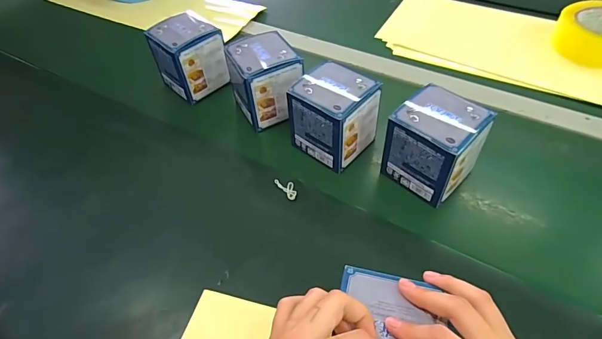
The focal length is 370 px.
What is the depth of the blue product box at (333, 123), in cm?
46.1
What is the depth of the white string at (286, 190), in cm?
44.8
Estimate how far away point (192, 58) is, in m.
0.520
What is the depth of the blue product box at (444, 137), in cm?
42.2
